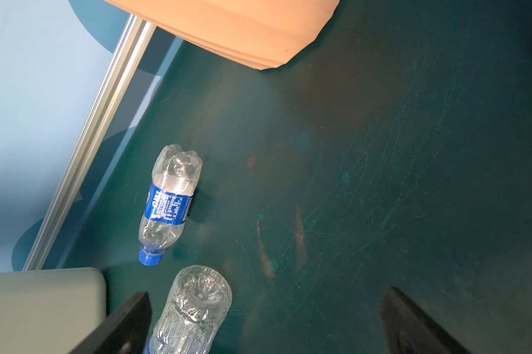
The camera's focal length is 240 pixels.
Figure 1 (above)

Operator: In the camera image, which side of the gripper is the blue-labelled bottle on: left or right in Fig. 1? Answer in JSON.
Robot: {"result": "left"}
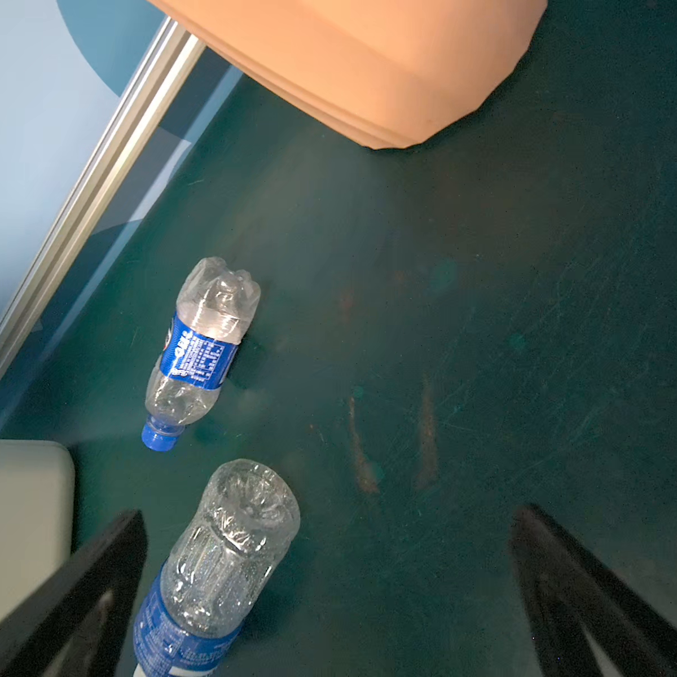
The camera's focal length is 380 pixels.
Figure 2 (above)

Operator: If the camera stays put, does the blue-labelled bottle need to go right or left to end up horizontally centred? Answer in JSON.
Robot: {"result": "right"}
